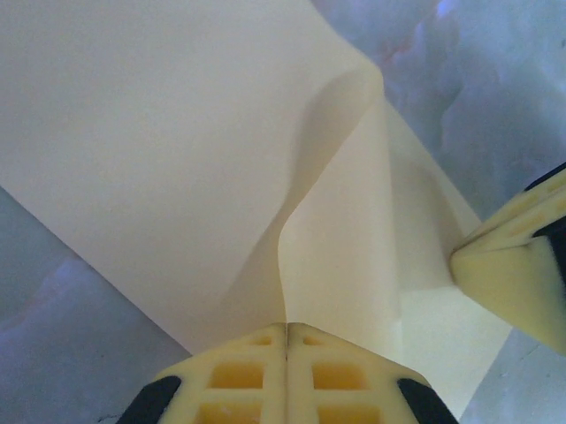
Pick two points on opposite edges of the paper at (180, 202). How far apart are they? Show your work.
Physical span ≈ 13.5 cm
Edge pixels: (20, 202), (464, 202)
Span in pixels = 464 - 20 = 444 px
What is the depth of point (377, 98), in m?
0.116
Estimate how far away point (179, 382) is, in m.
0.063
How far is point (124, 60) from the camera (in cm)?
8.9
